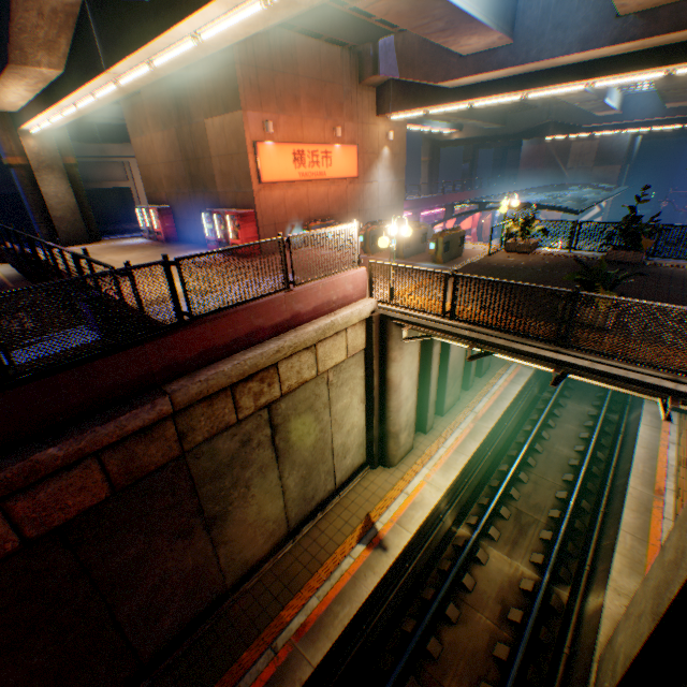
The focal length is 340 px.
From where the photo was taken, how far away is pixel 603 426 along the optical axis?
1552 centimetres

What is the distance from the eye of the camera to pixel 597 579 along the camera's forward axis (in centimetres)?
954

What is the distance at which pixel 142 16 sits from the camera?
25.2 feet

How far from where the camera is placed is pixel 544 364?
782 centimetres

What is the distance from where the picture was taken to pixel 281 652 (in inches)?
305

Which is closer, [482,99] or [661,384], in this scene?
[661,384]

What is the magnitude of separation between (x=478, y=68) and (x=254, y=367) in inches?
622

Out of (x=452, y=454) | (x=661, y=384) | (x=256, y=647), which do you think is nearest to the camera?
(x=661, y=384)

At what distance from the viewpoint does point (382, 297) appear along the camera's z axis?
1020 centimetres

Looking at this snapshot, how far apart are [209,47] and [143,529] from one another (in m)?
10.8

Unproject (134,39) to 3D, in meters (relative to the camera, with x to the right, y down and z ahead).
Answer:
(-4.97, -7.25, 8.18)

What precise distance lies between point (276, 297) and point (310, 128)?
507 inches

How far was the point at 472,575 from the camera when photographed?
33.3 ft

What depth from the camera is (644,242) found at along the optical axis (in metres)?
11.7

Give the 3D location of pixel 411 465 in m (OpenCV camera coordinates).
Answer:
(2.47, 4.42, 12.47)

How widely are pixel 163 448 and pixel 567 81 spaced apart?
62.1ft

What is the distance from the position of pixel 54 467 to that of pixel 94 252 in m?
18.6

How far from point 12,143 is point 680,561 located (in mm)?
29901

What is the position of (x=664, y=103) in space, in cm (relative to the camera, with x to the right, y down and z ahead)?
(2776, -2071, 2966)

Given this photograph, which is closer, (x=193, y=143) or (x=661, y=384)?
(x=661, y=384)

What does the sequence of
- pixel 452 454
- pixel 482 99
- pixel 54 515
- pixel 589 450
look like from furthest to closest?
1. pixel 482 99
2. pixel 589 450
3. pixel 452 454
4. pixel 54 515

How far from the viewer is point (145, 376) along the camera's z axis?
233 inches

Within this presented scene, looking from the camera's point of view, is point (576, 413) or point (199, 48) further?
point (576, 413)
